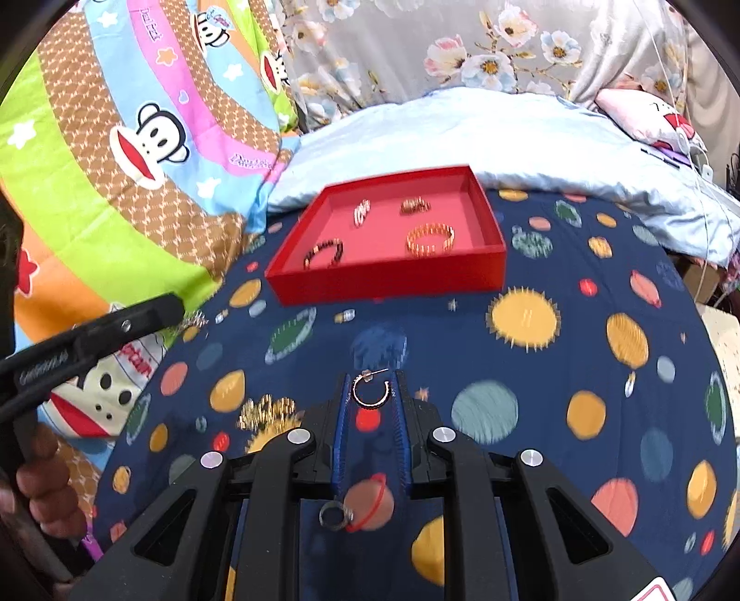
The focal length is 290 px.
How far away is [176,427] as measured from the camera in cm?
23.2

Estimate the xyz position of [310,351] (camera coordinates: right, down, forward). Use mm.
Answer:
(-58, 38, 265)

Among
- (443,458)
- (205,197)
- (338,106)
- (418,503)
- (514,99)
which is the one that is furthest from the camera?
(338,106)

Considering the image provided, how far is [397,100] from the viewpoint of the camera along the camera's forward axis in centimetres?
94.7

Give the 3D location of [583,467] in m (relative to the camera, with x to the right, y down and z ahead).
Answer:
(0.143, 0.105, 0.131)

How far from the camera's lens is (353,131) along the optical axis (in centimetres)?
78.6

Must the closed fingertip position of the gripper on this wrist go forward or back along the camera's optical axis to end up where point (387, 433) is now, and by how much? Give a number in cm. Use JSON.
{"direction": "forward", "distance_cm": 6.4}

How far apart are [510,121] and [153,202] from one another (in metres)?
0.90

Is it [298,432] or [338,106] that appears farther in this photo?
[338,106]

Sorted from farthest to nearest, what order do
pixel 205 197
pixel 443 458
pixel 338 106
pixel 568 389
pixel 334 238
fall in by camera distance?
pixel 338 106, pixel 205 197, pixel 334 238, pixel 568 389, pixel 443 458

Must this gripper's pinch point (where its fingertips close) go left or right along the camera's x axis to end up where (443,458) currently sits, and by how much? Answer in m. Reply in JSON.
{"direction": "right", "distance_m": 0.019}

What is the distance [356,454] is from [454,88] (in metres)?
1.24

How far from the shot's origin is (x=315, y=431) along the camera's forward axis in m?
0.08

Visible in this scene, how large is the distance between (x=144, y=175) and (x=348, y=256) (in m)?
0.45

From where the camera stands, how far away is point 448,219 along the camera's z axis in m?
0.37

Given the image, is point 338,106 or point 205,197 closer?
point 205,197

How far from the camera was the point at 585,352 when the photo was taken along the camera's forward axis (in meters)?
0.19

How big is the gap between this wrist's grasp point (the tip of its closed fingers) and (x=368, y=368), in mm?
108

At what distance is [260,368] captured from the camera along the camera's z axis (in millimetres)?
264

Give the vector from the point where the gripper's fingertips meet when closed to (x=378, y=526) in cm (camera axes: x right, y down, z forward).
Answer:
(0.3, 10.2, 1.8)

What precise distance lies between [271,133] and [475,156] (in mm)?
555

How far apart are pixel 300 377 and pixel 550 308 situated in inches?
9.33

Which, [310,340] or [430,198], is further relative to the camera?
[430,198]

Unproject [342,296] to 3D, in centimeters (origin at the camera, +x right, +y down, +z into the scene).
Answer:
(-2.9, -1.5, 29.3)

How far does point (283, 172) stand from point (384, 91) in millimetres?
709

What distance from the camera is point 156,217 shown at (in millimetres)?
376

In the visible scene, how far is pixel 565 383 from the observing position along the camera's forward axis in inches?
6.99
